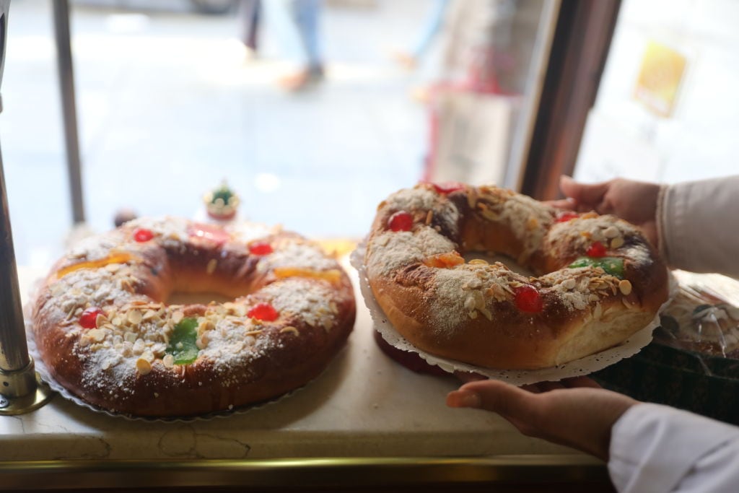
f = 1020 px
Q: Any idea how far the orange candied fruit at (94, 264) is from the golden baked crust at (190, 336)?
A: 5.4 in
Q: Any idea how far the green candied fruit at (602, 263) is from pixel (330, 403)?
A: 11.3 in
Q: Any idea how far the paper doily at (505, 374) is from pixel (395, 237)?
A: 6.8 in
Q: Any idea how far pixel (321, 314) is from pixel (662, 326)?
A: 12.9 in
